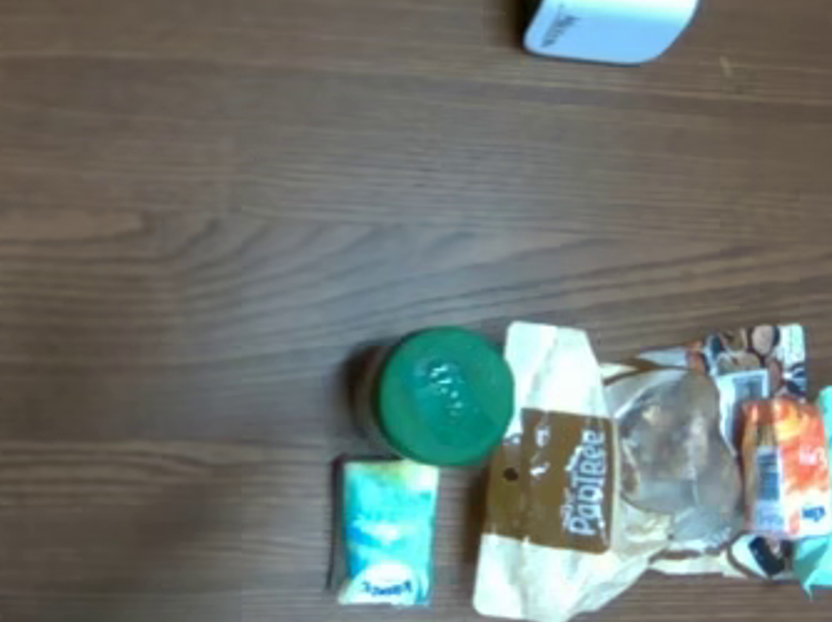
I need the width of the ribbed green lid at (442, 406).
0.064m

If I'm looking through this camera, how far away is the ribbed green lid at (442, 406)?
0.377m

